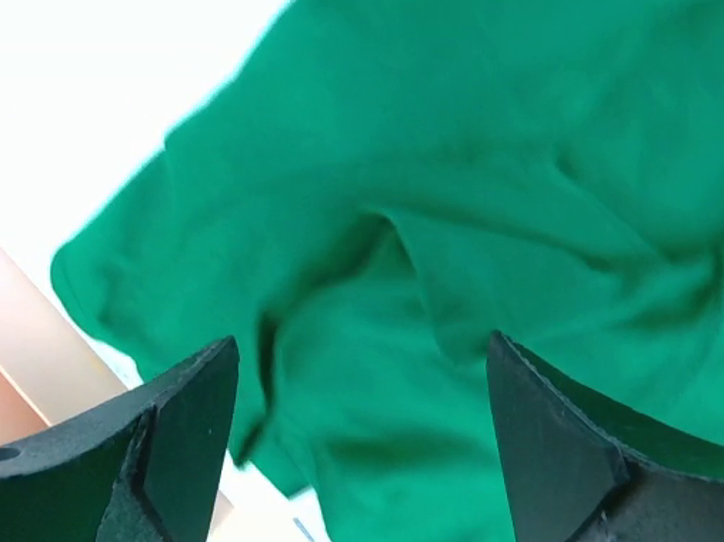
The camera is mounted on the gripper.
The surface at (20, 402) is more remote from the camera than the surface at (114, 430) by 19.0 cm.
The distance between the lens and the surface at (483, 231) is 17.3 cm.
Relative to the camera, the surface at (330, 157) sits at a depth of 18.5 cm.
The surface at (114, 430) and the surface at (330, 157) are 12.2 cm apart.
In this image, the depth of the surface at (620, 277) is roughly 16.0 cm.
